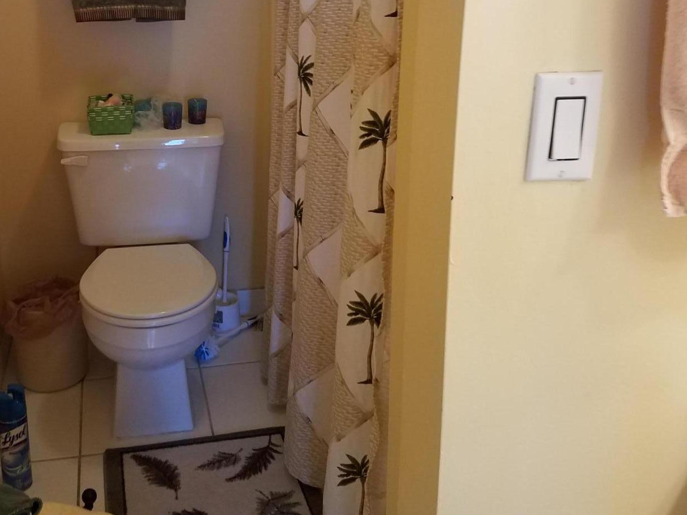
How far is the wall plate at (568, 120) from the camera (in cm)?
84.4
